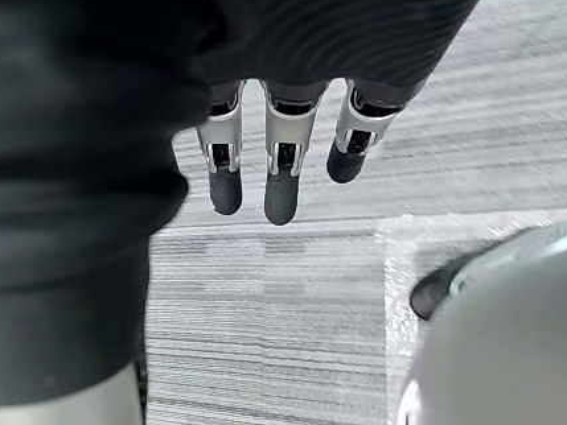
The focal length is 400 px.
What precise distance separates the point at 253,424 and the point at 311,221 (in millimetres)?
321

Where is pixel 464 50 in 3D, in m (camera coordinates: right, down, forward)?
(0.249, -0.223, 0.583)

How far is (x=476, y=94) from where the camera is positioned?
569mm

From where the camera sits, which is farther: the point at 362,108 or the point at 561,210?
the point at 561,210

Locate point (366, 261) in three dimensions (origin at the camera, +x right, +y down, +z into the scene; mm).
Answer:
(119, 72, 580)

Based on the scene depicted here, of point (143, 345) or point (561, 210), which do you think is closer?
point (143, 345)

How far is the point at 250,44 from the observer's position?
0.078 m

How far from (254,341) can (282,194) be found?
47.7 centimetres

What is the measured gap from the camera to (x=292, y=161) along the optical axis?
161mm

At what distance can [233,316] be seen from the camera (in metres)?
0.625

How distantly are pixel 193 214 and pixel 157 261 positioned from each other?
106 millimetres

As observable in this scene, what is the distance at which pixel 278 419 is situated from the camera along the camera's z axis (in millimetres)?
578

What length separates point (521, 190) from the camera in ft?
1.750

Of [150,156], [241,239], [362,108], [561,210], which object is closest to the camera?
[150,156]

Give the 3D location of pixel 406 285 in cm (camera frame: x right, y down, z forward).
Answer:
(16.8, 10.2, 56.0)

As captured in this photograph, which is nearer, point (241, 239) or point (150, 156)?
point (150, 156)

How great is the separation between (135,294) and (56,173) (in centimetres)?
2.3

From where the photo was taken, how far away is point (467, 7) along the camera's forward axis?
8.2 centimetres

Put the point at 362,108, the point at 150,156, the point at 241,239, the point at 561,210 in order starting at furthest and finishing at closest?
the point at 241,239 > the point at 561,210 > the point at 362,108 > the point at 150,156

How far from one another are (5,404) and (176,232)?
2.143 ft

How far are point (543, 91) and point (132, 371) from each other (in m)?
0.630

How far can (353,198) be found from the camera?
0.600 m

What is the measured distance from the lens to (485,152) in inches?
21.80
